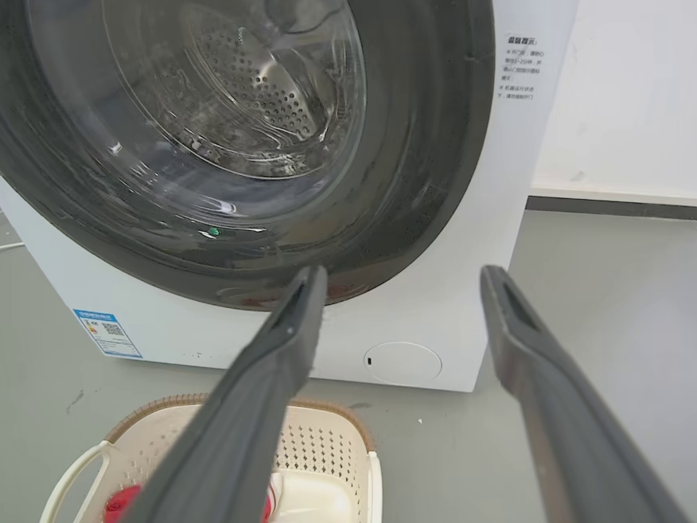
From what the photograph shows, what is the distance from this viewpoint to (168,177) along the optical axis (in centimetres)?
47.6

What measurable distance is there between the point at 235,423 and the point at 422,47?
284mm

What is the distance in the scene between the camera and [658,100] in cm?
79.2

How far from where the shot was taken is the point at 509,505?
51.0 centimetres

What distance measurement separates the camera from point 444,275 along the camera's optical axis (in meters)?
0.462

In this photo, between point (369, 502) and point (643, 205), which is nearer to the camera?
point (369, 502)

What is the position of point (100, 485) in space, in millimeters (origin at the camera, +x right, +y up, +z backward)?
(-271, -246, -461)

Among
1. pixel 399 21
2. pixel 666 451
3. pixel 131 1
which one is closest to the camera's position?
pixel 399 21

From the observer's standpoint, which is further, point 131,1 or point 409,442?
point 409,442

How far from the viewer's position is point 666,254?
33.73 inches

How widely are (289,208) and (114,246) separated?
21.6 cm

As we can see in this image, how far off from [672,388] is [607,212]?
54.3cm

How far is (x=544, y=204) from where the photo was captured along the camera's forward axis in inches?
40.13

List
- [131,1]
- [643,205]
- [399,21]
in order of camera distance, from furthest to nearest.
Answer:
[643,205]
[131,1]
[399,21]

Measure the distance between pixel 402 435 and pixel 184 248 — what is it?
1.331ft

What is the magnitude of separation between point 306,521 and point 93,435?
0.369 metres

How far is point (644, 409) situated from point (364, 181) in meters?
0.596

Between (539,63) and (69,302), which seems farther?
(69,302)

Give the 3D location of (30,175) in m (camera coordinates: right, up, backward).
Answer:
(-0.333, 0.091, -0.446)

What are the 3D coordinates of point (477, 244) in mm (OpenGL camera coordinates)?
(140, 19, -422)

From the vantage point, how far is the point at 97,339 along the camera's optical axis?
69.7cm

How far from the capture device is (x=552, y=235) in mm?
951

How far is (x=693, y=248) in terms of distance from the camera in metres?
0.866
